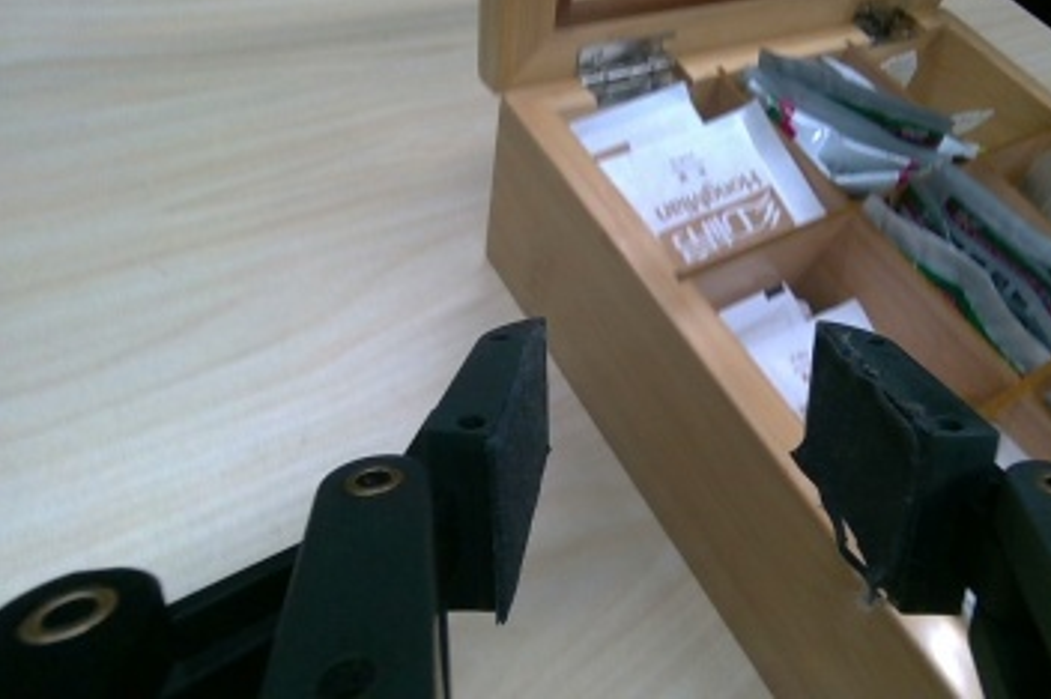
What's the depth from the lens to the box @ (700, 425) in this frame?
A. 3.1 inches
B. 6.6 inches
B.
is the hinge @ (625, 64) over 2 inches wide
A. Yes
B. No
B.
